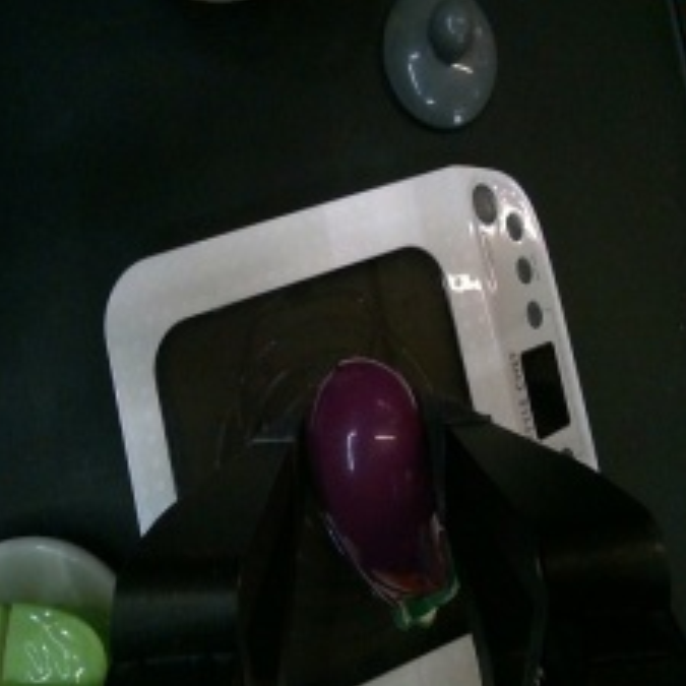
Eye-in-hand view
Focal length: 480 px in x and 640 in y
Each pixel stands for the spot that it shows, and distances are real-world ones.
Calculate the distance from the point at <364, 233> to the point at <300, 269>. 1.1 inches.
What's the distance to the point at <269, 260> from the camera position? 7.4 inches.
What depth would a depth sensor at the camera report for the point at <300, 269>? 7.5 inches.
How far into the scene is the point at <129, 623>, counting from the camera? 2.8 inches.
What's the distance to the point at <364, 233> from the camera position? 7.7 inches.
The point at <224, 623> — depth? 2.7 inches.
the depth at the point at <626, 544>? 2.8 inches.
